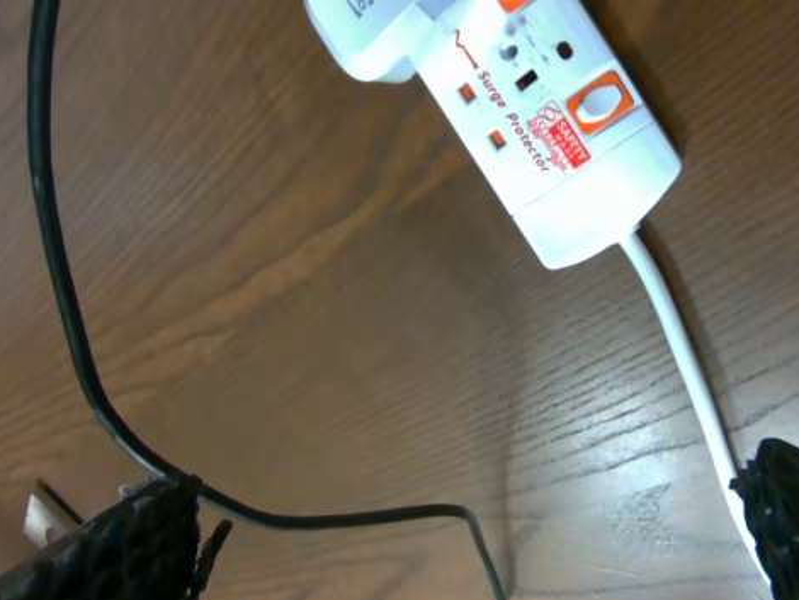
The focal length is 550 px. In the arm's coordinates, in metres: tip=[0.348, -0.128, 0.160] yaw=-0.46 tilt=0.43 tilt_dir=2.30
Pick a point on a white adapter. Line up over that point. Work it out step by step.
White adapter: pixel (517, 67)
Going straight down, the gripper lands at: (602, 286)
Offset right in the image ≈ -0.035 m
Offset up in the image ≈ 0.090 m
Image right, in the arm's axes = (cos(yaw), sin(yaw)) = (cos(-0.46), sin(-0.46)) = (0.896, -0.444)
Image up, in the arm's axes = (-sin(yaw), cos(yaw)) = (0.444, 0.896)
Move = offset right * image right + offset up * image up = -0.035 * (0.896, -0.444) + 0.090 * (0.444, 0.896) = (0.009, 0.096) m
Goal = tip + move = (0.348, -0.128) + (0.009, 0.096) = (0.357, -0.032) m
Distance to move = sqrt(0.009^2 + 0.096^2) = 0.096 m
Lined up to begin with (within 0.02 m)? 0.096 >= 0.02, so no
